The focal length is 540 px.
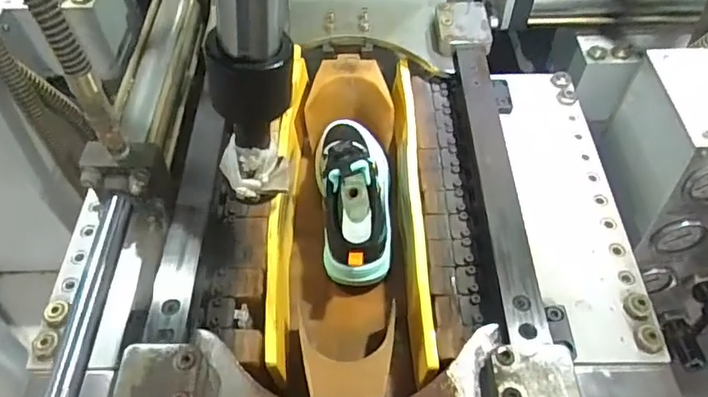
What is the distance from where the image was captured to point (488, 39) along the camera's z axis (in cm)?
64.7

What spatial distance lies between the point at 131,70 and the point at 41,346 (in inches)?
11.49

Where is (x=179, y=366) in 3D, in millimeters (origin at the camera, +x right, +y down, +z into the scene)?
(-133, 128, 408)

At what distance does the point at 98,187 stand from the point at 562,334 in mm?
432

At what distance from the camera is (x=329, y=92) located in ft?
2.174

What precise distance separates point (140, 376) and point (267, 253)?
165mm

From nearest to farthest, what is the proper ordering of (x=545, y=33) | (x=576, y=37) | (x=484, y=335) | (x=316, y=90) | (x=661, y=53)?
1. (x=484, y=335)
2. (x=661, y=53)
3. (x=316, y=90)
4. (x=576, y=37)
5. (x=545, y=33)

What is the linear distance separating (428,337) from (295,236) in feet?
0.707

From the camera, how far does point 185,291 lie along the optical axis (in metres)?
0.456

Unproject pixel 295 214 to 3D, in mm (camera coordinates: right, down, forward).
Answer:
(-70, 20, 637)

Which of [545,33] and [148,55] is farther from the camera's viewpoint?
[545,33]

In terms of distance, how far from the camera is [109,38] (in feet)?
2.212

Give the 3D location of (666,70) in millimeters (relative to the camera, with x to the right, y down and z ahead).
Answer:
(306, -126, 528)

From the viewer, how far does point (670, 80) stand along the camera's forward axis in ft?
1.703

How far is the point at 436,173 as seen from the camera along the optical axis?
582mm

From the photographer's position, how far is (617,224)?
1.779ft

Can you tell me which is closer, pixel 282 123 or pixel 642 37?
pixel 282 123

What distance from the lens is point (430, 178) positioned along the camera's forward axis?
1.897 ft

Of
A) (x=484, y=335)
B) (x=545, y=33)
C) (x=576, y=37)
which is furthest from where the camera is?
(x=545, y=33)

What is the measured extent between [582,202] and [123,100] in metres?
0.483

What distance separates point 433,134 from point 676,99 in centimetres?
24.1

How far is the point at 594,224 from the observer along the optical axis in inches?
21.57

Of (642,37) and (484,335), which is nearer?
(484,335)
